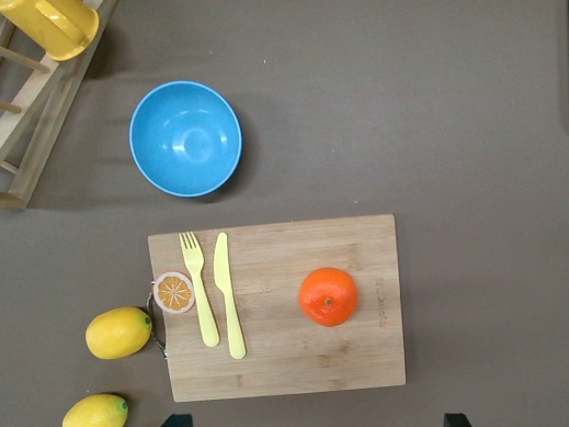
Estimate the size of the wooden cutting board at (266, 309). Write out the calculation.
Actual size ≈ 32.4 cm
Endpoints: (163, 317), (399, 299)
Size in pixels = √((399 − 163)² + (317 − 299)²) = 237 px
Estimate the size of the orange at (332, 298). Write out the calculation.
Actual size ≈ 7.4 cm
Endpoints: (300, 287), (356, 306)
Size in pixels = √((356 − 300)² + (306 − 287)²) = 59 px
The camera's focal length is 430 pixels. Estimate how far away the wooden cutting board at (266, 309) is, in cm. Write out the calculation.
Distance = focal length × actual size ÷ size in pixels = 430 × 32.4 ÷ 237 = 58.8 cm
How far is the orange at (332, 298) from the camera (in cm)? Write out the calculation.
Distance = focal length × actual size ÷ size in pixels = 430 × 7.4 ÷ 59 = 53.9 cm
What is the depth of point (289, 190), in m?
0.57
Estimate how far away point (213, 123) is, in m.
0.54
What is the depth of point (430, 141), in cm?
55.9
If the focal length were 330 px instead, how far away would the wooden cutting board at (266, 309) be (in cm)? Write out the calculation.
Distance = focal length × actual size ÷ size in pixels = 330 × 32.4 ÷ 237 = 45.1 cm
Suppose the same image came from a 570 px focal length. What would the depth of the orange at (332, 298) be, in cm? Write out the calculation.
Distance = focal length × actual size ÷ size in pixels = 570 × 7.4 ÷ 59 = 71.5 cm
